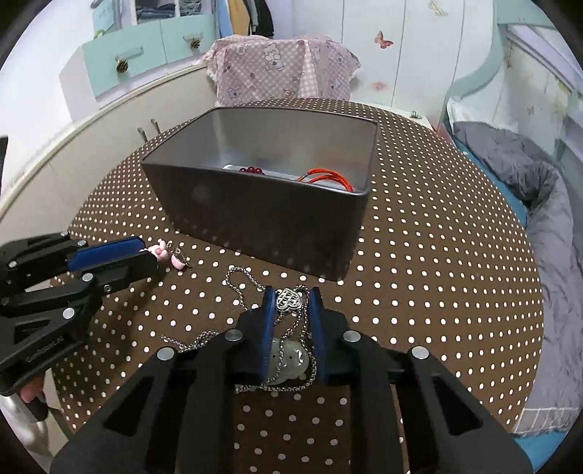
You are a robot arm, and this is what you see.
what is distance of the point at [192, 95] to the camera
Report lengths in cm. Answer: Around 75.8 cm
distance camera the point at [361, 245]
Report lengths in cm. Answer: Around 15.1 cm
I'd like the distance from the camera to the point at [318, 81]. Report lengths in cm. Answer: Around 74.9 cm
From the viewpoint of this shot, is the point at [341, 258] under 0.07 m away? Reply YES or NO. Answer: NO
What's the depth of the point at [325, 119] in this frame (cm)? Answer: Around 14.8 cm
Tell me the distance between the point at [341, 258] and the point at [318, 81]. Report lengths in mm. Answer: Around 906 mm
